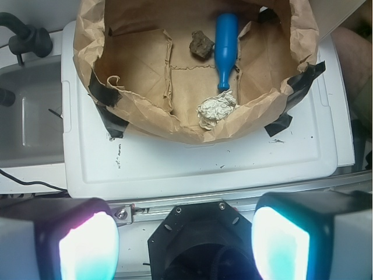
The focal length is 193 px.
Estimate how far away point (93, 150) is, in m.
0.283
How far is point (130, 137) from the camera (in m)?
0.283
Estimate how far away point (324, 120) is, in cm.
27.7
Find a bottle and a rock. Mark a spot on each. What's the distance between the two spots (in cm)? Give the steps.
Bottle: pixel (225, 47), depth: about 26.4 cm
Rock: pixel (201, 44), depth: about 27.3 cm
Offset in the image plane: about 3.4 cm
Depth offset = 27.3 - 26.4 = 0.9 cm
Straight-line distance = sqrt(offset in the image plane^2 + depth offset^2) = sqrt(3.4^2 + 0.9^2) = 3.5 cm
